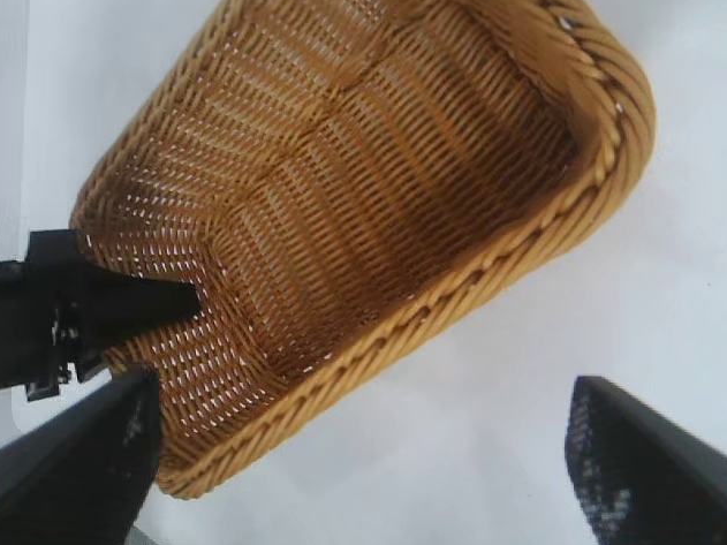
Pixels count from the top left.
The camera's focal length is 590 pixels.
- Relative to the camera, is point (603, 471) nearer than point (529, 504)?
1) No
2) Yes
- 2) Yes
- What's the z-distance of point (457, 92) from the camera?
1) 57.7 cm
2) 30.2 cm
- 2) 30.2 cm
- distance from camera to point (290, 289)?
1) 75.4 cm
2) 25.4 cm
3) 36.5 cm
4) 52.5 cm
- 3) 36.5 cm
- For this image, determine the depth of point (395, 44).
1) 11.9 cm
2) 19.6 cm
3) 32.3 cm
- 3) 32.3 cm
